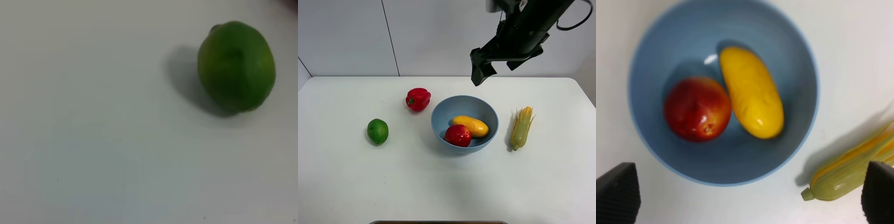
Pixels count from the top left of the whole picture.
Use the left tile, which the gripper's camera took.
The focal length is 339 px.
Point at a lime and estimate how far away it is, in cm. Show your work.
Position in the image: (236, 66)
Edge pixels: (224, 23), (248, 111)
Size in pixels = sqrt((248 - 224)^2 + (111 - 23)^2) = 91 px
Physical size: about 8.5 cm
Depth = focal length * physical size / size in pixels = 339 * 8.5 / 91 = 31.7 cm
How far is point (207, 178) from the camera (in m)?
0.34
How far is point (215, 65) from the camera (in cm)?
31.8
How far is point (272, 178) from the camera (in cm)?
34.6
